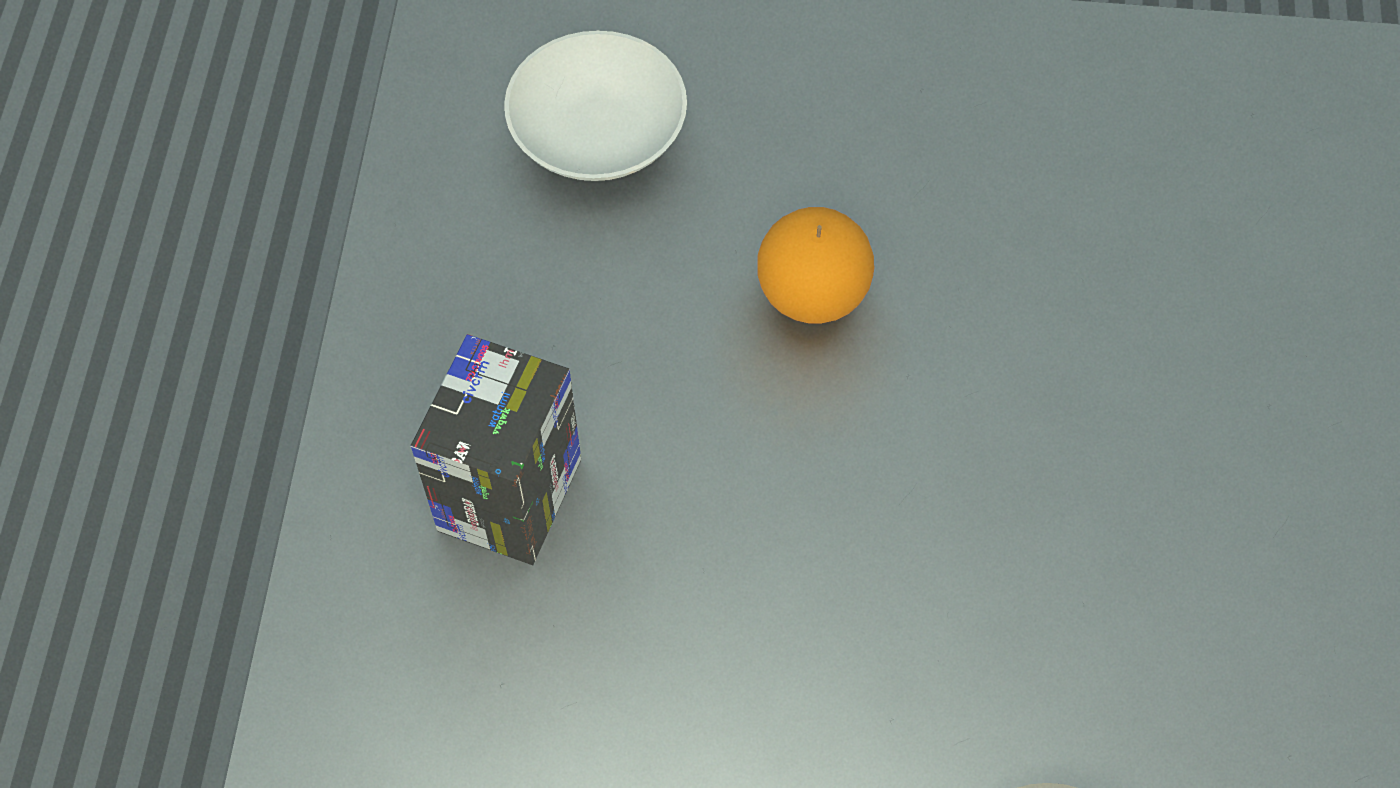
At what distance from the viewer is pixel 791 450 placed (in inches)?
45.06

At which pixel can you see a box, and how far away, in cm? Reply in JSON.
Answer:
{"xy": [498, 448], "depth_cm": 101.2}

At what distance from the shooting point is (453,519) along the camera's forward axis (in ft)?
3.575

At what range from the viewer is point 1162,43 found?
1.295 m

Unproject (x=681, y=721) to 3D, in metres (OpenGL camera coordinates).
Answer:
(-0.011, -0.190, -1.062)

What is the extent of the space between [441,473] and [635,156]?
310 millimetres

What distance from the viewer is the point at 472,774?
104.8 centimetres

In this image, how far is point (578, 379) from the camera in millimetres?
1168

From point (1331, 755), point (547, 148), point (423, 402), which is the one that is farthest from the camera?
point (547, 148)

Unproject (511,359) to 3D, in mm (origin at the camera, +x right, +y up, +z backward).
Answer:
(-107, 20, -1039)

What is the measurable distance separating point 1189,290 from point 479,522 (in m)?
0.487

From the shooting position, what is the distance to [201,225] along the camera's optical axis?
6.517 ft

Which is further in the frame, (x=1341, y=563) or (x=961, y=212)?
(x=961, y=212)

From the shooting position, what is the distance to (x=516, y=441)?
1014 millimetres

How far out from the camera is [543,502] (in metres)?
1.081

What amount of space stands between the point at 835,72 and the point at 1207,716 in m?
0.508

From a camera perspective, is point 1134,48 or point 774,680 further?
point 1134,48

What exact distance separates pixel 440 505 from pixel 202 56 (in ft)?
3.896
